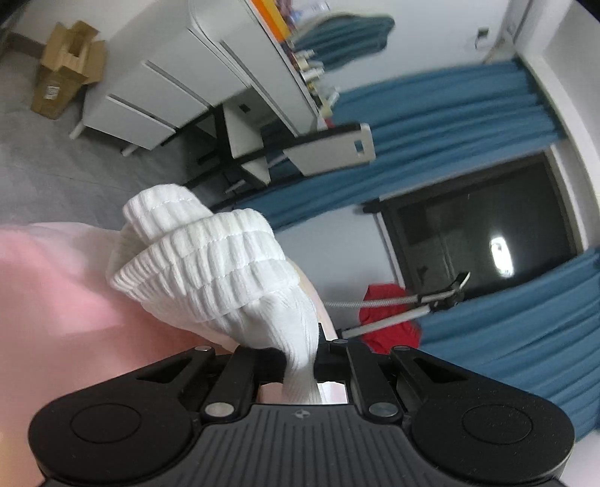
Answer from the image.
The camera sees pixel (401, 148) at a depth of 1.61 meters.
Measured from the camera, pixel (499, 306) is 1.40 meters away.
A straight line from pixel (385, 179) to pixel (499, 306) would be 1.10 meters long.
